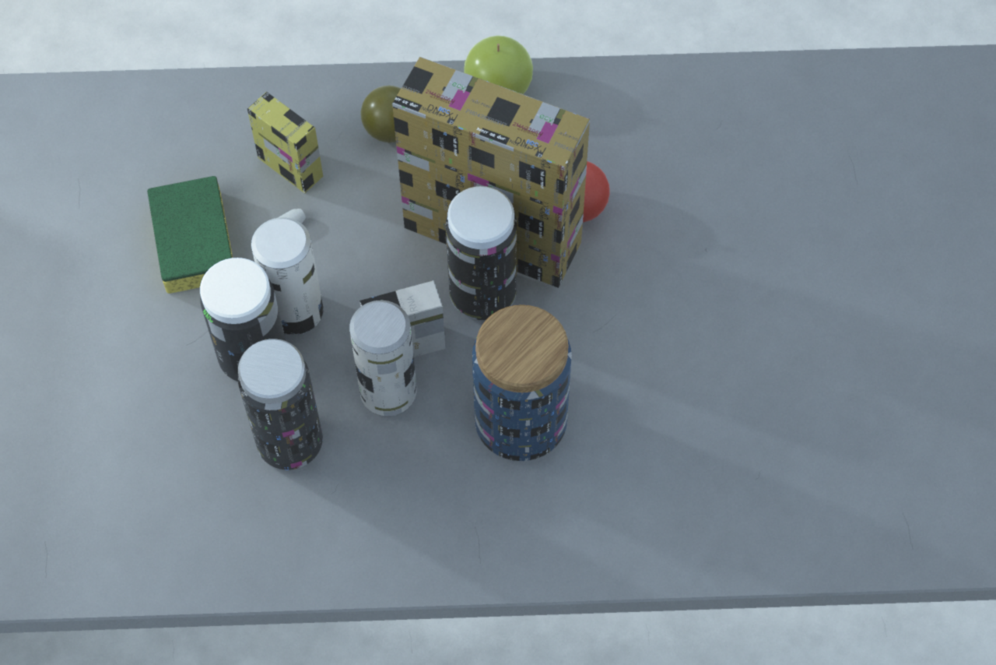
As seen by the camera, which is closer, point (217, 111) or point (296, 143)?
point (296, 143)

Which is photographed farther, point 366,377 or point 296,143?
point 296,143

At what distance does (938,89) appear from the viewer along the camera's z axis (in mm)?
1836

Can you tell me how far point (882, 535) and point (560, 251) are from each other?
390mm

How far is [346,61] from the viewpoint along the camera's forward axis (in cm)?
278.5

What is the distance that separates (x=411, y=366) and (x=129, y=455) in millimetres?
277

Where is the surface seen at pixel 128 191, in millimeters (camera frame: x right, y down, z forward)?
(-368, -141, 1782)

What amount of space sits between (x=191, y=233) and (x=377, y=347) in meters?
0.282

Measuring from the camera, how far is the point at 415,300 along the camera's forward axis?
1.625 meters

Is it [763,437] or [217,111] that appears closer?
[763,437]

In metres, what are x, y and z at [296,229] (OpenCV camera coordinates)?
(-0.181, -0.092, 1.603)

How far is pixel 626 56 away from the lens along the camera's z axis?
185.7 cm

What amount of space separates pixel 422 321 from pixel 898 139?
0.536 metres

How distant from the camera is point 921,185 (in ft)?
5.842

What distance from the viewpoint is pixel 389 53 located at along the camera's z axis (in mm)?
2791

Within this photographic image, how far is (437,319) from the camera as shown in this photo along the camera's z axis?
1.642m

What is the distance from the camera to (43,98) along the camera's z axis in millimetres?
1835
